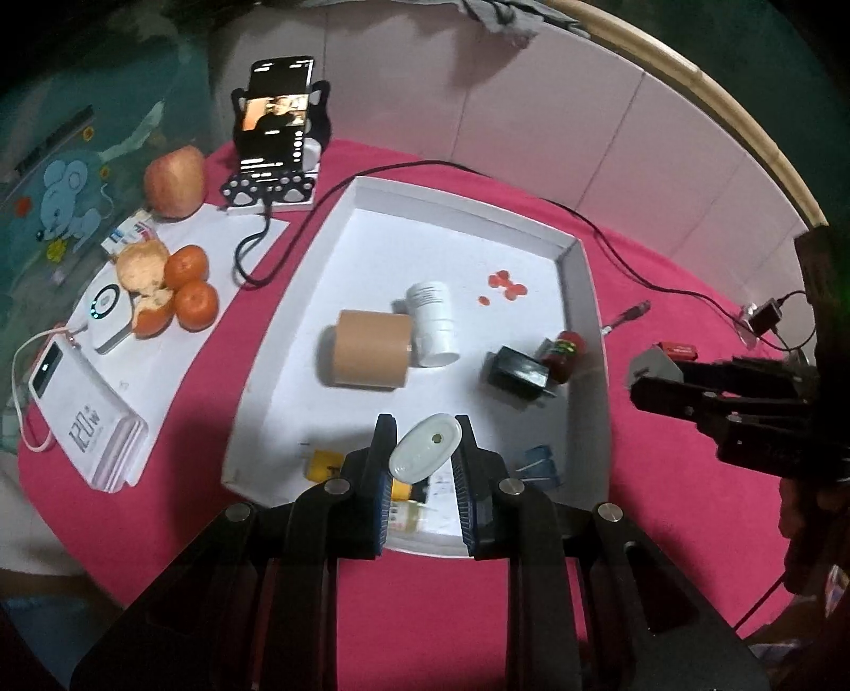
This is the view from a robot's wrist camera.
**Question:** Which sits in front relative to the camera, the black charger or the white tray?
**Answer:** The black charger is in front.

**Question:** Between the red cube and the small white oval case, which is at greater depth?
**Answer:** The red cube is further.

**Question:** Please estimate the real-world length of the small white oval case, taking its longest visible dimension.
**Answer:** Around 2.6 cm long.

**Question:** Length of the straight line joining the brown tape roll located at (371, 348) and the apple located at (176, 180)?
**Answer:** 29.4 cm or so.

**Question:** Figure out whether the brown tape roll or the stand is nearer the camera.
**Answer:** The brown tape roll, I think.

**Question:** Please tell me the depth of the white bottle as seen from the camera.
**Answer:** 23.5 cm from the camera.

